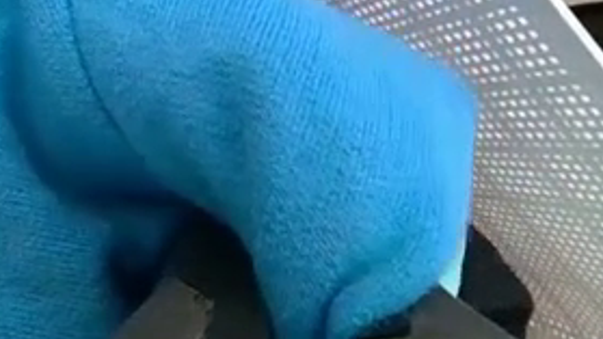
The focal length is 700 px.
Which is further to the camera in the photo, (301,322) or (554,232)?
(554,232)

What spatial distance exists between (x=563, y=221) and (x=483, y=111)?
4.7cm

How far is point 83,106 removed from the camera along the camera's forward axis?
94mm

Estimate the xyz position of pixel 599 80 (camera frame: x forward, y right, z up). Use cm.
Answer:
(16.3, 6.4, 2.0)

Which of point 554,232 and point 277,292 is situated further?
point 554,232

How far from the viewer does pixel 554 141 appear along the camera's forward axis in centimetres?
19.4

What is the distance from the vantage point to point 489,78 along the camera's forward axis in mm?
191

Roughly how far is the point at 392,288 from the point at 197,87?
0.115ft

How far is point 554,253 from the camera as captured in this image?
0.811 ft

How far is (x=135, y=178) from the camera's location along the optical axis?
0.099 meters

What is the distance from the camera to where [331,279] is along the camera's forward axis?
77mm

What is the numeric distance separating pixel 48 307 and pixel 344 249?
0.046m

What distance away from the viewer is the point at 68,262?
0.099 metres

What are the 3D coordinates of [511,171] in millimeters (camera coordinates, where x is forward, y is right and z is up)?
(222, 61, 0)

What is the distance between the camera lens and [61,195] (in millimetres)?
100

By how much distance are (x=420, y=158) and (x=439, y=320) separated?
25 millimetres

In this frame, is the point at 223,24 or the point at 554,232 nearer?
the point at 223,24

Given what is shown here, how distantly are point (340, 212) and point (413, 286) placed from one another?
1.2 centimetres

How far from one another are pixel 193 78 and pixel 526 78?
11.4 cm

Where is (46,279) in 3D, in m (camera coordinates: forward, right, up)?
(0.098, -0.037, -0.016)

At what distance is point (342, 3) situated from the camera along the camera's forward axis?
0.209 metres
